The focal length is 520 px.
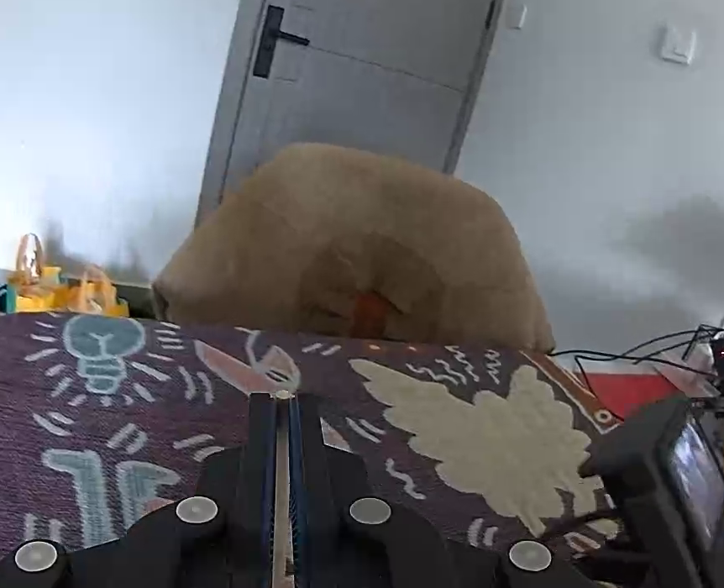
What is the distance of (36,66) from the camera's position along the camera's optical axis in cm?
124.5

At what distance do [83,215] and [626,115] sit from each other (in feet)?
5.517

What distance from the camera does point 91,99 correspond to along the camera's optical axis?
136.7 cm

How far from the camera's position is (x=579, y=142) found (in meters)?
1.311

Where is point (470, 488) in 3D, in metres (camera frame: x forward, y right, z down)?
(0.421, 0.098, 0.167)

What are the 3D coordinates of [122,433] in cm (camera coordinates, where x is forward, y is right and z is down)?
(35.0, -17.7, 10.7)

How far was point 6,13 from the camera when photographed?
1120 mm

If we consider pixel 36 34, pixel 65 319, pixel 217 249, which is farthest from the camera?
pixel 36 34

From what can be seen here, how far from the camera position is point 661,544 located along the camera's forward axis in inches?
6.47

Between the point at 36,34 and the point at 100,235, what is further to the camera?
the point at 100,235

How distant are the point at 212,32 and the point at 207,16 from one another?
0.055m

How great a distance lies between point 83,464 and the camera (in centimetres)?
30.8

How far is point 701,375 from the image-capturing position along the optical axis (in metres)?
0.712

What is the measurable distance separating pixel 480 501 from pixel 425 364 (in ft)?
0.665

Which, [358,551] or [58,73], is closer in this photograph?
[358,551]

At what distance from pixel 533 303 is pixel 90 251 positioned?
4.857 feet

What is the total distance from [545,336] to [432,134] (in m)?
1.234

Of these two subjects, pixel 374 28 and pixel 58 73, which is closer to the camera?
pixel 58 73

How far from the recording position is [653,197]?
1.078 meters

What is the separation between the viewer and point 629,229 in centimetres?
114.4

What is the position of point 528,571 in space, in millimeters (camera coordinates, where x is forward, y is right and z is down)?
(67, 26, 41)

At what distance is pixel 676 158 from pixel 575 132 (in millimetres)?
368

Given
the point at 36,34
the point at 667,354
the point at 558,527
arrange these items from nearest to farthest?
1. the point at 558,527
2. the point at 667,354
3. the point at 36,34
